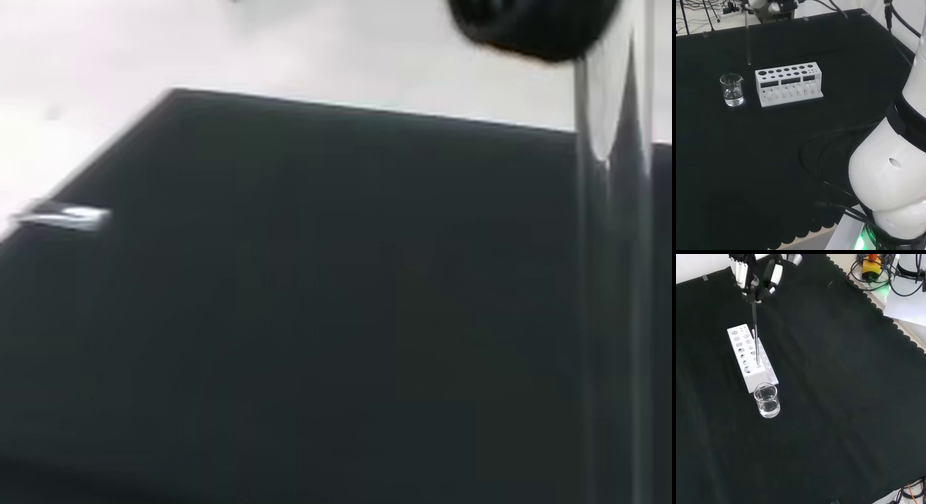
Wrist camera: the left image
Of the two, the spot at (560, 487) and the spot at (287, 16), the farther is the spot at (287, 16).
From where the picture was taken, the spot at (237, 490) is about 60.2 cm away.
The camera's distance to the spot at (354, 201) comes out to 78.3 cm.
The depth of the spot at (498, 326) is 67.7 cm.
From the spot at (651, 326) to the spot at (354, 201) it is 17.4 cm.
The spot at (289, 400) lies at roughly 64.9 cm from the camera.
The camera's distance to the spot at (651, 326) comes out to 68.8 cm.
